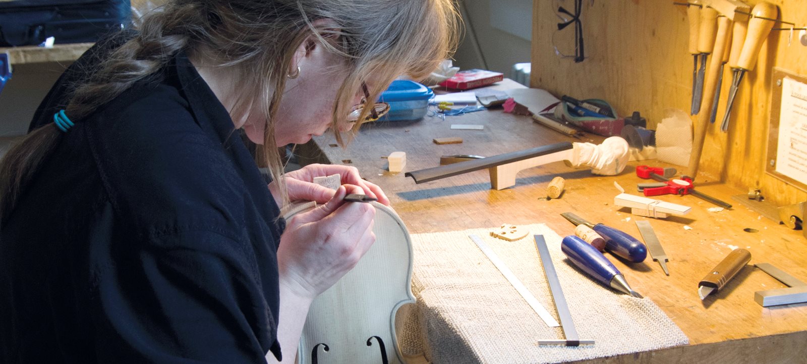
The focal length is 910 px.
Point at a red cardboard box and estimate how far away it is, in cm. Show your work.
Pixel: (472, 79)
Opposite edges: (440, 83), (504, 75)
Size in the image = sqrt((504 - 440)^2 + (83 - 75)^2) = 64 px
True size ≈ 16.3 cm
Distance = focal length * true size / size in the image = 910 * 16.3 / 64 = 231.8 cm
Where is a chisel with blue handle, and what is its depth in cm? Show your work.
Pixel: (614, 239)
Opposite edges: (564, 212), (646, 257)
Size in the image = sqrt((646 - 564)^2 + (257 - 212)^2) = 94 px
True size ≈ 12.3 cm
Distance = focal length * true size / size in the image = 910 * 12.3 / 94 = 119.1 cm
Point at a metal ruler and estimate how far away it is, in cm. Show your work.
Pixel: (558, 299)
Opposite edges: (538, 235), (571, 346)
Size in the image = sqrt((571 - 538)^2 + (346 - 235)^2) = 116 px
True size ≈ 14.0 cm
Distance = focal length * true size / size in the image = 910 * 14.0 / 116 = 109.8 cm
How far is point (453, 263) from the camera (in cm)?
120.4
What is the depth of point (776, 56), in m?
1.343
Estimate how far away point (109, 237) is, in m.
0.835
